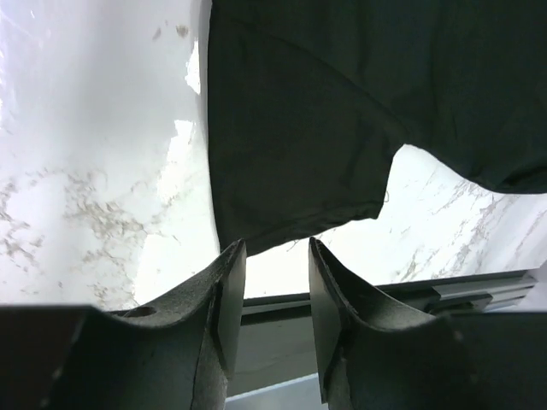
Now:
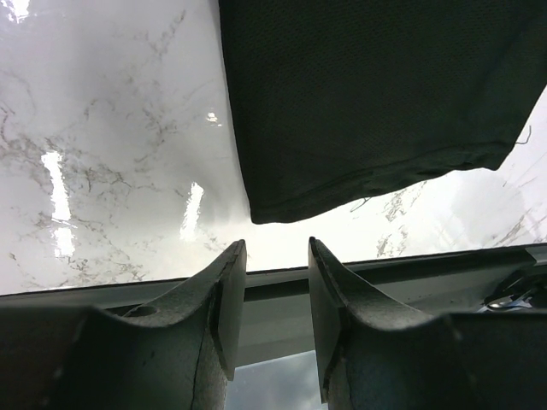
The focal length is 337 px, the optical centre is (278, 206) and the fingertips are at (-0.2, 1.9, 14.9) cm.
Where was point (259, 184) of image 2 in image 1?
[226, 229]
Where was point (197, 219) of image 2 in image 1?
[185, 256]
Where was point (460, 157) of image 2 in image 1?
[352, 211]
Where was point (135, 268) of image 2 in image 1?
[137, 296]
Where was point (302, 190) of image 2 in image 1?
[253, 234]
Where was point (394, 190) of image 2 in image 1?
[313, 234]
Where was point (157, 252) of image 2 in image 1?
[155, 282]
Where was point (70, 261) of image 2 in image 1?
[95, 289]
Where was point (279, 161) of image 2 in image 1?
[238, 215]
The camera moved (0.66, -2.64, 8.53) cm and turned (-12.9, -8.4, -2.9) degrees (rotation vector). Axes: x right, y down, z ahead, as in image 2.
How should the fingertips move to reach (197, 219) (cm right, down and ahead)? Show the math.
Match in image 1: (185, 256)
Lens distortion: small
Without the rotation = (185, 256) rotated by (12.9, 8.4, 2.9) degrees = (237, 176)
Shift in y = 176 - 219 = -43 px
Pixels from centre = 176 - 206 = -30 px
Depth = (focal length * move down - pixels from centre * move ahead) / shift = (337 * (-2.64) - (-30) * 8.53) / (-43) = (-889.68 - (-255.9)) / (-43) = -633.78 / (-43) = 14.7 cm
Right of the camera = (x - centre x) * depth / focal length = (197 - 278) * 14.7 / 337 = -3.5 cm
Down from the camera = (y - centre y) * depth / focal length = (219 - 206) * 14.7 / 337 = 0.6 cm
From the fingertips = (right, down, depth) - fingertips = (-3.5, 0.6, 14.7) - (-0.2, 1.9, 14.9) = (-3.3, -1.3, -0.2) cm
Would the fingertips close on that exact spot? maybe
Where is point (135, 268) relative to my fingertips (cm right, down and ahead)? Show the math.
Match in image 1: (137, 296)
Lens distortion: small
Without the rotation = (137, 296) rotated by (12.9, 8.4, 2.9) degrees = (193, 210)
Shift in x = 193 - 135 = 58 px
Pixels from centre = 193 - 278 = -85 px
Depth = (focal length * move right - pixels from centre * move ahead) / shift = (337 * 0.66 - (-85) * 8.53) / 58 = (222.42 - (-725.05)) / 58 = 947.47 / 58 = 16.3 cm
Right of the camera = (x - centre x) * depth / focal length = (135 - 278) * 16.3 / 337 = -6.9 cm
Down from the camera = (y - centre y) * depth / focal length = (268 - 206) * 16.3 / 337 = 3.0 cm
From the fingertips = (right, down, depth) - fingertips = (-6.9, 3.0, 16.3) - (-0.2, 1.9, 14.9) = (-6.7, 1.1, 1.4) cm
Would the fingertips close on that exact spot? no
